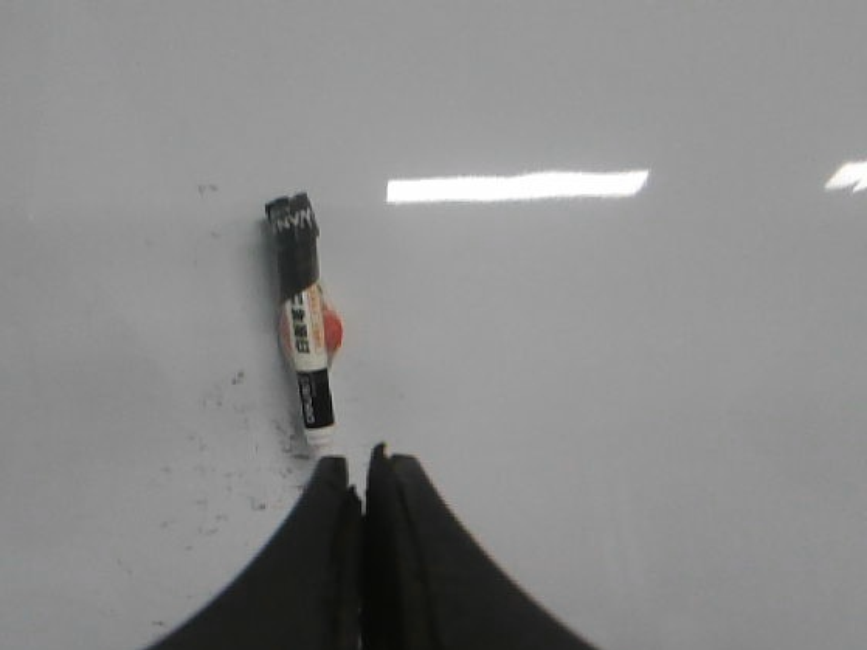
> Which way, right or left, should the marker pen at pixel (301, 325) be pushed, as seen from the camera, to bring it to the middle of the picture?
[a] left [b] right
[b]
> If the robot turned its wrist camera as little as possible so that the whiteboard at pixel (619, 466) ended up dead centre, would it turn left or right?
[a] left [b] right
[b]
